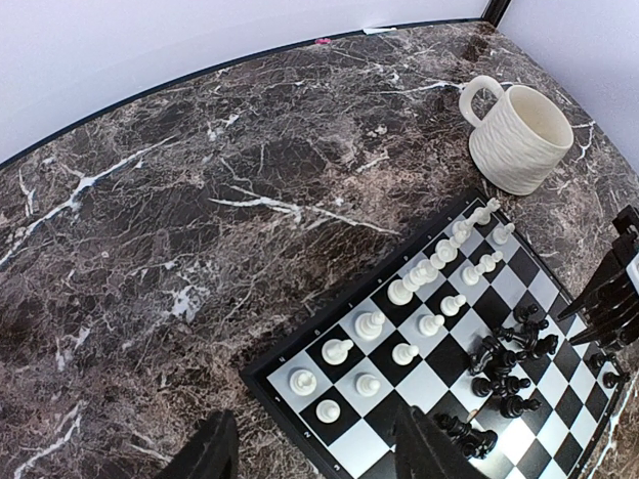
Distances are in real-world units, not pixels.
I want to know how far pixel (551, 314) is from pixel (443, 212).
14.6 centimeters

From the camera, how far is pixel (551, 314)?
27.8 centimeters

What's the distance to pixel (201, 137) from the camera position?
32.6 centimeters

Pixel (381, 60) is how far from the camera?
42.7 centimeters

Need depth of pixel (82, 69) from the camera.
29.0 centimeters

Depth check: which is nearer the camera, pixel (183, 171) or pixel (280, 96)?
pixel (183, 171)

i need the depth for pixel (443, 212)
30.8 centimeters

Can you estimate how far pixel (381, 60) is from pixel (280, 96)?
16.3 centimeters

